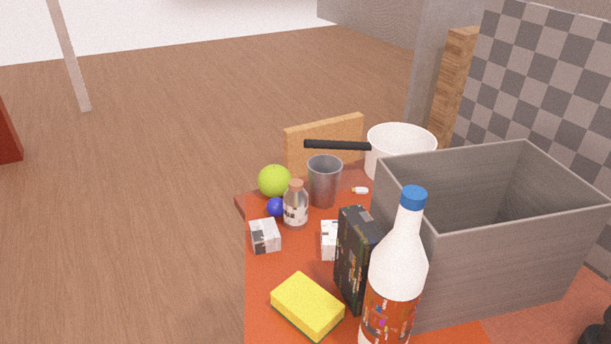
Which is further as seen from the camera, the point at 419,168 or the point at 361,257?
the point at 419,168

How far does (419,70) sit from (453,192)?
1914mm

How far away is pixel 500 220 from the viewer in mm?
848

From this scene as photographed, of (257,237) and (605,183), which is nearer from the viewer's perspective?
(257,237)

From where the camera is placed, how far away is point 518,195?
78.8cm

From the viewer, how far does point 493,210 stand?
847 millimetres

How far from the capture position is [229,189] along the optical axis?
2503mm

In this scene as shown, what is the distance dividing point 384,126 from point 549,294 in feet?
1.768

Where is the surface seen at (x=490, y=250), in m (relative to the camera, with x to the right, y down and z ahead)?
(0.266, 0.112, 0.581)

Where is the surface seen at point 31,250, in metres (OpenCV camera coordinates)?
(-1.386, 0.395, 2.048)

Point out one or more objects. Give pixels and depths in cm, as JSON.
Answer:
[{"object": "cup", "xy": [324, 182], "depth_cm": 86.3}, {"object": "bottle", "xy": [295, 205], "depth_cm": 81.6}, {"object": "box", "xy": [264, 235], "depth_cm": 78.8}]

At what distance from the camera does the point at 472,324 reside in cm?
67.8

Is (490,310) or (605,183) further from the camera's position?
(605,183)

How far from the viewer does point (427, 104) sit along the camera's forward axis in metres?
2.717

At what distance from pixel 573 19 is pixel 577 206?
448 millimetres

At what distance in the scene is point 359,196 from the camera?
95.8cm

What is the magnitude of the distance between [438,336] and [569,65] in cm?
66.4

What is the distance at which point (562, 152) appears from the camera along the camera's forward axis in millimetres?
955
